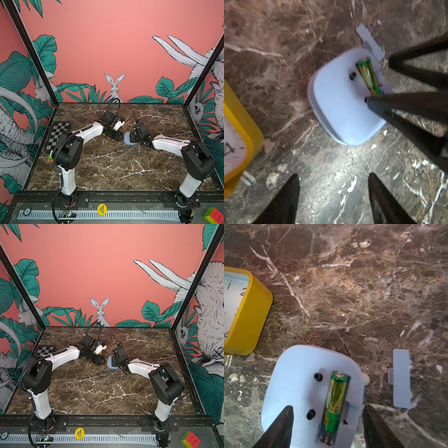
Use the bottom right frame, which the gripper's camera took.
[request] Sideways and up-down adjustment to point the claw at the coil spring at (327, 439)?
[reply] 0.000 m to the left / 0.023 m down.
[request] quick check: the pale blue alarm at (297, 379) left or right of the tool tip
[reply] Left.
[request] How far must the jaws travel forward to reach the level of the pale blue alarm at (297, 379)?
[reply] 0.021 m.
